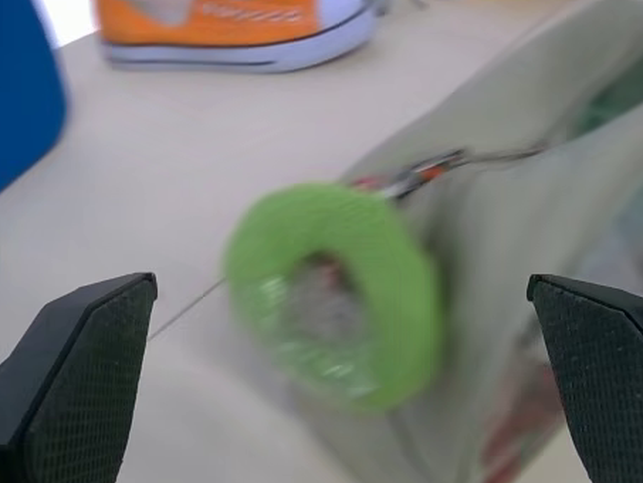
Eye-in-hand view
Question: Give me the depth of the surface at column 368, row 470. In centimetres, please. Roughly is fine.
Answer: 24 centimetres.

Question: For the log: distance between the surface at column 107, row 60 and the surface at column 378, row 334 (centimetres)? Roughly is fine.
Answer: 48 centimetres.

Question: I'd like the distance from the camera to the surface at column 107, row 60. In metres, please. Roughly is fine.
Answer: 0.53 metres.

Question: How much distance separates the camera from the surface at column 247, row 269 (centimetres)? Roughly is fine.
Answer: 18 centimetres.

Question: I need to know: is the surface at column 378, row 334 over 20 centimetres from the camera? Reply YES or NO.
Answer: NO.

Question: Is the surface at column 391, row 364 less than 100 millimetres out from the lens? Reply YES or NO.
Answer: NO.

